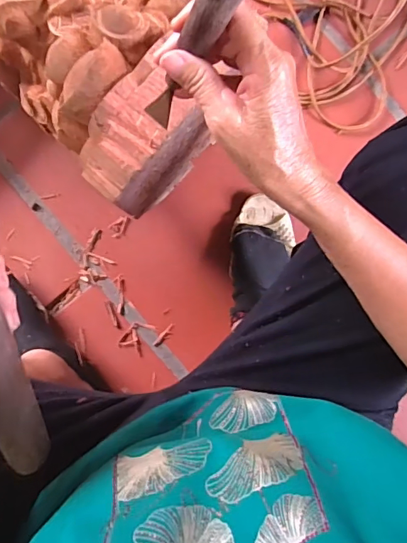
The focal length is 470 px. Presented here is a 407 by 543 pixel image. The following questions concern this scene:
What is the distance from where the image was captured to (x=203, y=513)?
0.298 meters

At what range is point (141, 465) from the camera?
342mm

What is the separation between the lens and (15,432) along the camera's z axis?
0.336 meters

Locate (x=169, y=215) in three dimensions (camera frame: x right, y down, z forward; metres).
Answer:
(-0.050, -0.086, 0.697)

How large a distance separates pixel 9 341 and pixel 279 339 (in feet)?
0.776

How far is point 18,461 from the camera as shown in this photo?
34.9 cm

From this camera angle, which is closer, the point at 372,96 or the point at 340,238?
the point at 340,238

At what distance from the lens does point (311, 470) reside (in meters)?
0.303

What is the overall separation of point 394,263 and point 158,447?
21.5 centimetres

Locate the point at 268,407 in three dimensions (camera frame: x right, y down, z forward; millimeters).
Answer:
(52, 106, 378)

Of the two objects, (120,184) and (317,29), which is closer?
(120,184)

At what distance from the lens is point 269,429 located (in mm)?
362

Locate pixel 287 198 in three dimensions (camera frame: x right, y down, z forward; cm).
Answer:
(5.6, -4.9, 30.8)

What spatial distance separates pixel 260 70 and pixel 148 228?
1.462 ft

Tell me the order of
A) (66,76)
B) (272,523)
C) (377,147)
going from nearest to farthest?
(272,523) < (377,147) < (66,76)

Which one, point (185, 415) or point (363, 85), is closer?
point (185, 415)

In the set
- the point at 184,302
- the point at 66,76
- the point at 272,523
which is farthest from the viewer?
the point at 184,302

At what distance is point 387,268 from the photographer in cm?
32.6

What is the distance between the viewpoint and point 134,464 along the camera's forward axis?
34.7cm

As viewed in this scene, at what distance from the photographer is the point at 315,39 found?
0.690 meters

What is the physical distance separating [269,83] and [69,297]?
0.502m

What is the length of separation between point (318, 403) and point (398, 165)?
198 millimetres

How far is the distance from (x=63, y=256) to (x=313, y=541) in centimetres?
53.1
